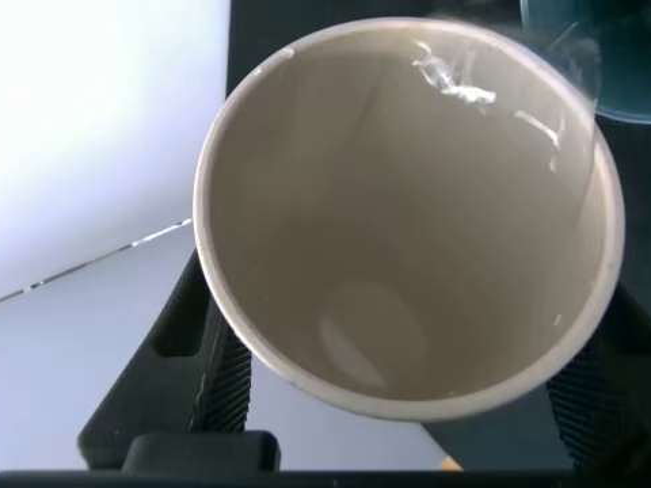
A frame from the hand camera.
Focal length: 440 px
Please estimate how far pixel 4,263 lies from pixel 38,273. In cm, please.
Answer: I'd say 3.6 cm.
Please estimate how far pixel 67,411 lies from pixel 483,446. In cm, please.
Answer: I'd say 39.5 cm.
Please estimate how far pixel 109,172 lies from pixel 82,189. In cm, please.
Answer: I'd say 3.2 cm.
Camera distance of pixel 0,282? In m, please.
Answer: Its depth is about 0.492 m.
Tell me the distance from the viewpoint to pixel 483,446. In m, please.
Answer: Close to 0.377 m.
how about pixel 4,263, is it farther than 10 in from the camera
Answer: Yes.
